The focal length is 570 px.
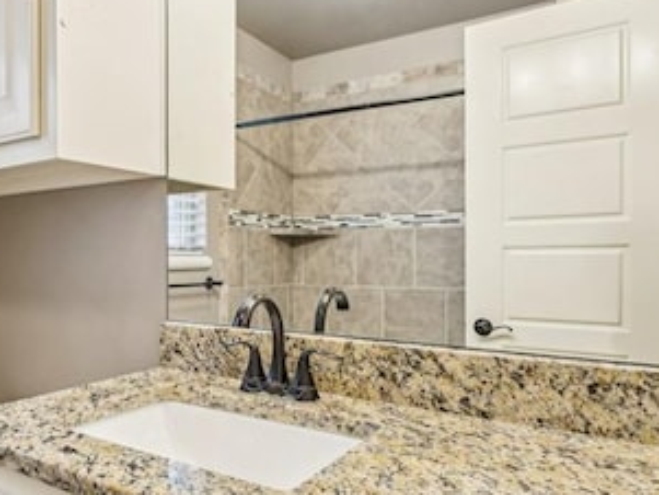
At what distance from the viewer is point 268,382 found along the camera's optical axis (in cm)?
116

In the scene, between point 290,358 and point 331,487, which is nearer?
point 331,487

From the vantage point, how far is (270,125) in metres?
1.35

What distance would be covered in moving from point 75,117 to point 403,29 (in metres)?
0.69

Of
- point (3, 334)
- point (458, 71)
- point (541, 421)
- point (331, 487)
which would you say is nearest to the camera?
point (331, 487)

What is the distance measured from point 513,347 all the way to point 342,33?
731 mm

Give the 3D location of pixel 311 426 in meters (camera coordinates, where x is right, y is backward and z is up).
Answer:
(-0.04, -0.98, -0.30)

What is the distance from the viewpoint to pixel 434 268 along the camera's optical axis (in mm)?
1185

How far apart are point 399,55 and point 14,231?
3.81 feet

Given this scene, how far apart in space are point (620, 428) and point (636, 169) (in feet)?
1.37

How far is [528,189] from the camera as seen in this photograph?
3.72 ft

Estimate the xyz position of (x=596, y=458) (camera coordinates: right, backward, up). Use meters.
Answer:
(0.34, -0.87, -0.29)

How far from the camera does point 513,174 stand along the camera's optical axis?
3.76 ft

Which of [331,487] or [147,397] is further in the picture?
[147,397]

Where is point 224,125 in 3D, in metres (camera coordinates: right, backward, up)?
(-0.27, -1.37, 0.30)

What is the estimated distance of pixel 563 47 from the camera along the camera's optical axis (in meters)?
1.14

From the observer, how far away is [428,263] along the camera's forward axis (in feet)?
3.91

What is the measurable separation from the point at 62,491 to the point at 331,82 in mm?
983

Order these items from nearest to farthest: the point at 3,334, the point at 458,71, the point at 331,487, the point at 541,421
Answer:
the point at 331,487
the point at 541,421
the point at 458,71
the point at 3,334

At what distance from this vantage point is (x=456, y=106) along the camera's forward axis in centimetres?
120

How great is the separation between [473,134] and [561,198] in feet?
0.63

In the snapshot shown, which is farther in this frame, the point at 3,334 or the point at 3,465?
the point at 3,334

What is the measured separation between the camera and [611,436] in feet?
3.21
